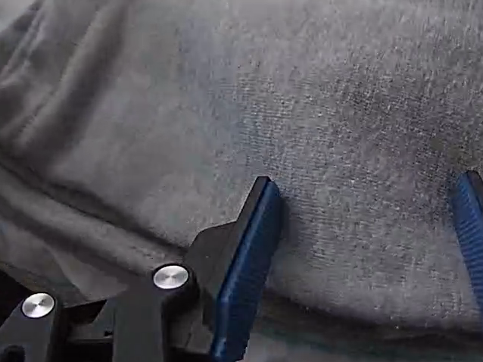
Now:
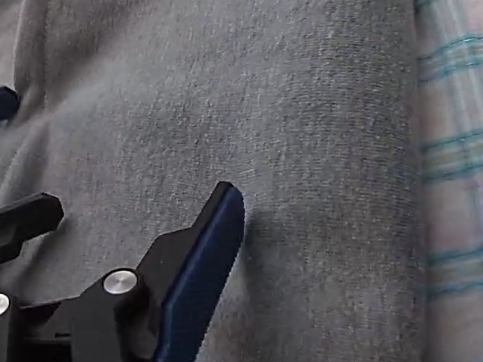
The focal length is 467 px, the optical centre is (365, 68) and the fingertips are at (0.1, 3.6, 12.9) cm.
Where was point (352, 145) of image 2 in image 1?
out of view
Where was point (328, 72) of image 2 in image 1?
[477, 25]
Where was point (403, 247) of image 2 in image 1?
out of view
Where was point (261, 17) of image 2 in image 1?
out of view
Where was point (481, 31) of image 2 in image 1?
out of view
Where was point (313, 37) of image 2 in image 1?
out of view
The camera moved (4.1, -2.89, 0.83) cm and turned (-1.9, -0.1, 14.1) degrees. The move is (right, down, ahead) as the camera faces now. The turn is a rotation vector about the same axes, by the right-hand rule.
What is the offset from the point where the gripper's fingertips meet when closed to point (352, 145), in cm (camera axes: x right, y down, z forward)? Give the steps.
In image 1: out of view, so can't triangulate
Depth ≈ 12.7 cm
Right of the camera = (x − centre x) × depth ÷ focal length = (352 − 365) × 12.7 ÷ 467 = -0.4 cm
Down from the camera = (y − centre y) × depth ÷ focal length = (145 − 68) × 12.7 ÷ 467 = 2.1 cm
Offset = (right, down, depth) − fingertips = (-0.4, 2.1, 12.7) − (0.1, 3.6, 12.9) = (-0.5, -1.5, -0.2) cm
Between the fingers? maybe
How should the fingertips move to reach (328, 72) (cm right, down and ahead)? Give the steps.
In image 1: (477, 25)
Lens distortion: small
Without the rotation = (477, 25) rotated by (1.9, 0.1, -14.1) degrees = (463, -17)
Shift in x = 463 − 328 = 135 px
Pixels from centre = 463 − 365 = 98 px
Depth = (focal length × move right − pixels from centre × move ahead) ÷ shift = (467 × 4.1 − 98 × 0.83) ÷ 135 = (1914.7 − 81.34) ÷ 135 = 1833.36 ÷ 135 = 13.6 cm
Right of the camera = (x − centre x) × depth ÷ focal length = (328 − 365) × 13.6 ÷ 467 = -1.1 cm
Down from the camera = (y − centre y) × depth ÷ focal length = (72 − 68) × 13.6 ÷ 467 = 0.1 cm
Offset = (right, down, depth) − fingertips = (-1.1, 0.1, 13.6) − (0.1, 3.6, 12.9) = (-1.2, -3.5, 0.7) cm
Between the fingers? no
